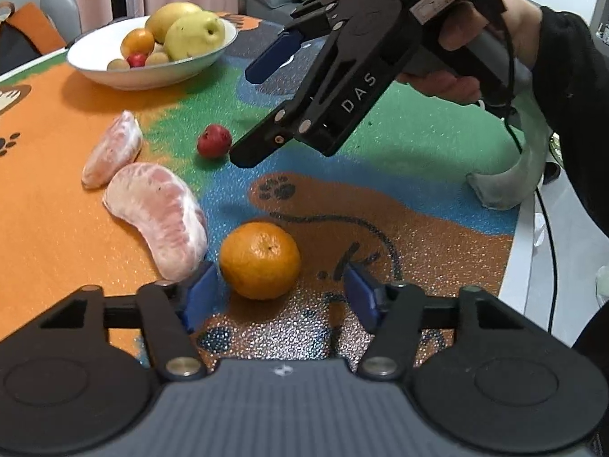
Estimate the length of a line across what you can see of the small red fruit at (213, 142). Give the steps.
Physical span: about 2.5 cm
Endpoints: (206, 158), (222, 126)
Span in pixels = sqrt((222 - 206)^2 + (158 - 126)^2) = 36 px
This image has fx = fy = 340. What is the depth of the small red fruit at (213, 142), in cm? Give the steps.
Distance = focal length * physical span / span in pixels = 340 * 2.5 / 36 = 23.6 cm
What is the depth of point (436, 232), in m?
0.21
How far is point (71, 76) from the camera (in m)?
0.34
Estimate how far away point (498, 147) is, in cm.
30.2
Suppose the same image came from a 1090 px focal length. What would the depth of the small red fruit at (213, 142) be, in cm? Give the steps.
Distance = focal length * physical span / span in pixels = 1090 * 2.5 / 36 = 75.7 cm
